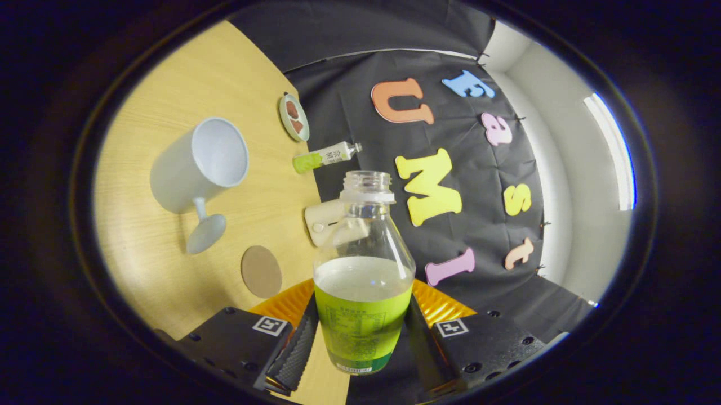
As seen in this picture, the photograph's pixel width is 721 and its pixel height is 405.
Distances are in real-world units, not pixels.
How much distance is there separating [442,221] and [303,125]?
775mm

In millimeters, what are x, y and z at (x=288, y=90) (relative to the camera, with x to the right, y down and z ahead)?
(-348, -599, 592)

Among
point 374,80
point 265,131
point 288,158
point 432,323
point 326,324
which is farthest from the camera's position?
point 374,80

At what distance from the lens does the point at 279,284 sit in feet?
0.955

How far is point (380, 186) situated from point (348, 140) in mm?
710

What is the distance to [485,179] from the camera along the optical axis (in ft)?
2.583

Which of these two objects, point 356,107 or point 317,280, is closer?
point 317,280

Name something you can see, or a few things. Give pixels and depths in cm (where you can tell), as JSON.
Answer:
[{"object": "small dish", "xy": [294, 117]}, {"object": "bottle", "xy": [363, 270], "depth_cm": 9.1}, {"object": "white cup", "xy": [200, 163]}, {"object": "round brown coaster", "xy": [261, 271], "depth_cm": 25.9}, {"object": "cream-coloured block", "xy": [326, 222], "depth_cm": 46.6}, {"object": "little green-and-white tube", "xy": [325, 157], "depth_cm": 49.7}]

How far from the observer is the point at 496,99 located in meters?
0.733

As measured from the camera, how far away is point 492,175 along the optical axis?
78.6cm

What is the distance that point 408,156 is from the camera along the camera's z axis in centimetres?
76.6

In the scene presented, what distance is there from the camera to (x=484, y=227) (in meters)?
0.813

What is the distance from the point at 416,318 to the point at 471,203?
0.882 metres

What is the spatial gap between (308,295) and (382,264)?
60mm

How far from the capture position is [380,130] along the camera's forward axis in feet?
2.427

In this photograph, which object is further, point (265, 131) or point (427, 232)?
point (427, 232)

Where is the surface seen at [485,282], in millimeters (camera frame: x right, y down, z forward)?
(717, 523, 807)

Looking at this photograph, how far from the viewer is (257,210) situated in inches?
12.29
